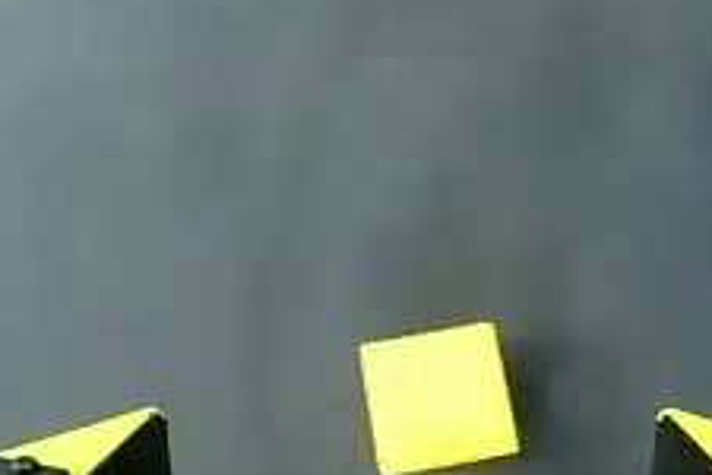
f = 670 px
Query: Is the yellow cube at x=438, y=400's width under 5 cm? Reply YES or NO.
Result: YES
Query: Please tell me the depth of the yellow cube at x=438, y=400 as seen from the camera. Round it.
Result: Roughly 14 cm
